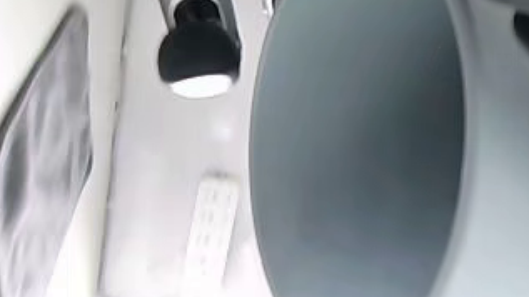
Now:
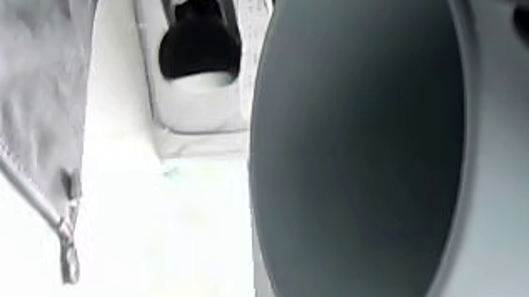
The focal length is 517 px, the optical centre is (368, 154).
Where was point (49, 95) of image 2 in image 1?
[40, 245]
